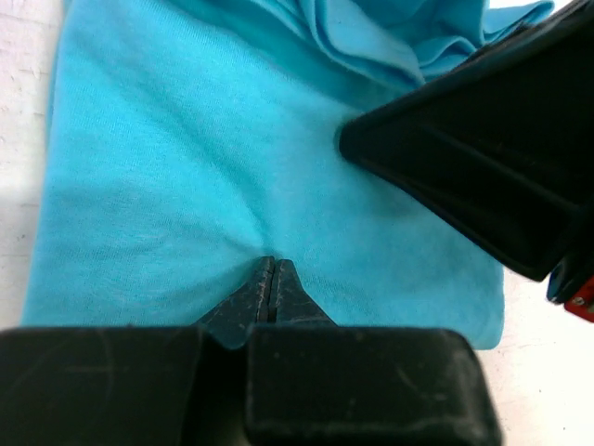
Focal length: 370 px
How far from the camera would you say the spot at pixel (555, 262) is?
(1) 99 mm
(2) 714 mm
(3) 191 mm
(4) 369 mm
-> 1
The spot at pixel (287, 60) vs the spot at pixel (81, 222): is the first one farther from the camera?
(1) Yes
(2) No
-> 1
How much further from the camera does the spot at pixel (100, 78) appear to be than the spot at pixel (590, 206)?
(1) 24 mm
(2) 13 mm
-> 1
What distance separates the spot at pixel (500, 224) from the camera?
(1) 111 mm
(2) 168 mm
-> 1
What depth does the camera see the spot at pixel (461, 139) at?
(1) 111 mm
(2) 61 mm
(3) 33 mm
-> 1
